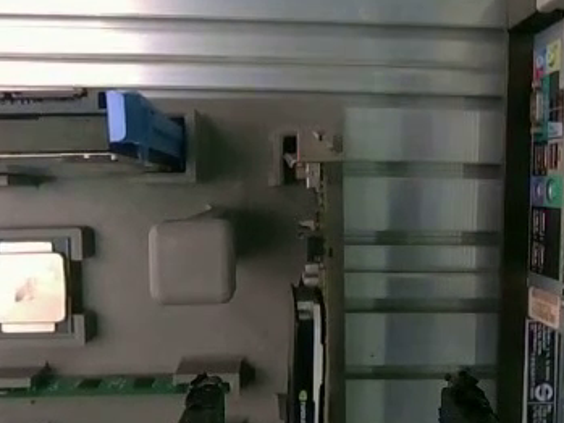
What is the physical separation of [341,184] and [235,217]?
0.06 metres

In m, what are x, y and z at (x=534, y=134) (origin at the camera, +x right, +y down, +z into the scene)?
(0.138, -0.042, 0.343)

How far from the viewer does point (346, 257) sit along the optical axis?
369mm

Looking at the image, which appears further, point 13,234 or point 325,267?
point 13,234

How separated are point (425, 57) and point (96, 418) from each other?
0.28m

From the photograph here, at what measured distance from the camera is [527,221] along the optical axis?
350mm

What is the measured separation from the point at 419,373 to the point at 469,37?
19.8 cm

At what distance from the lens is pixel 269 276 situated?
0.36m

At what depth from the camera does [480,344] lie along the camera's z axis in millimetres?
370

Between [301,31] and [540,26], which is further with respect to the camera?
[301,31]

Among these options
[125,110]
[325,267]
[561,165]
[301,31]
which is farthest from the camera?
[301,31]

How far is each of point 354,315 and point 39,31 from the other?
0.24 metres

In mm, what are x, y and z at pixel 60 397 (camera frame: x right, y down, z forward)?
(-116, 98, 337)

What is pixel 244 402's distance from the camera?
36.5 cm

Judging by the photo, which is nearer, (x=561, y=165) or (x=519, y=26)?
(x=561, y=165)

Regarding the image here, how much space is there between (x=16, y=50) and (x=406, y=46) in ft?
0.73

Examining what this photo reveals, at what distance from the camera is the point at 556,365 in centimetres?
35.3

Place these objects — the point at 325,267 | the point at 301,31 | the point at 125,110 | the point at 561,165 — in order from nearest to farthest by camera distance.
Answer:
the point at 125,110, the point at 325,267, the point at 561,165, the point at 301,31

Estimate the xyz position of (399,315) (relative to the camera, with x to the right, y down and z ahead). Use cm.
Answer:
(6.9, 6.1, 37.0)

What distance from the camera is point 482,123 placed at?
0.36 m

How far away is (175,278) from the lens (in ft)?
0.73

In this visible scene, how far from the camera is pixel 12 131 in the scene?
209 millimetres

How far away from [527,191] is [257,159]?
152 millimetres
